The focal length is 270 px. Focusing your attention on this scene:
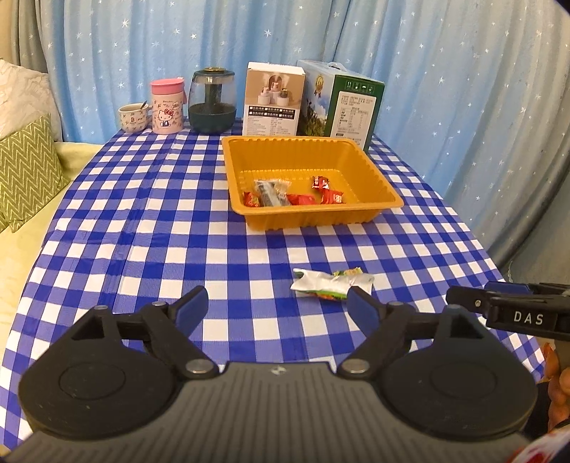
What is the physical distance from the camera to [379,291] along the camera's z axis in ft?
1.106

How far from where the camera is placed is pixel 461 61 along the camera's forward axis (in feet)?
2.061

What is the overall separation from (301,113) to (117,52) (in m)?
0.770

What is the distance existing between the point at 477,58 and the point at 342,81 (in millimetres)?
684

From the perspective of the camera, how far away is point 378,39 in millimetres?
618

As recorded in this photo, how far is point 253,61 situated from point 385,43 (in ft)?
1.495

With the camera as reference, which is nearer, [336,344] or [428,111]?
[336,344]

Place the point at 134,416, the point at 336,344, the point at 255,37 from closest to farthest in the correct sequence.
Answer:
the point at 134,416, the point at 336,344, the point at 255,37

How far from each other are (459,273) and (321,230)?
0.853 ft

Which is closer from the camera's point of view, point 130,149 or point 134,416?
point 134,416

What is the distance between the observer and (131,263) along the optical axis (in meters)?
0.316

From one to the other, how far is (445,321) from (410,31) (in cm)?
94.2

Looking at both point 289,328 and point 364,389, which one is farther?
point 289,328

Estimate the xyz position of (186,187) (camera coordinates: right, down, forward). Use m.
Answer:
(-0.161, -0.067, 0.449)

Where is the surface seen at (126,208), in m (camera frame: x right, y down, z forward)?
(-0.251, -0.028, 0.391)

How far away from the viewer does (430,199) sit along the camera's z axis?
0.538m

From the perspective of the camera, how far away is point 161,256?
0.334 m

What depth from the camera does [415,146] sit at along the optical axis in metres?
0.889

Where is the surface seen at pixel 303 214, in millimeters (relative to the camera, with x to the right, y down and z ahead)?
(37, -15, 381)

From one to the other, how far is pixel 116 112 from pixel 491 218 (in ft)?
5.661

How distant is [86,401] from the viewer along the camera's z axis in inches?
1.49

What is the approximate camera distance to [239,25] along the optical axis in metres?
0.682

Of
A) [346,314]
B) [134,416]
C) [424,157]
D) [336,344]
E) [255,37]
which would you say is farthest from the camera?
[424,157]
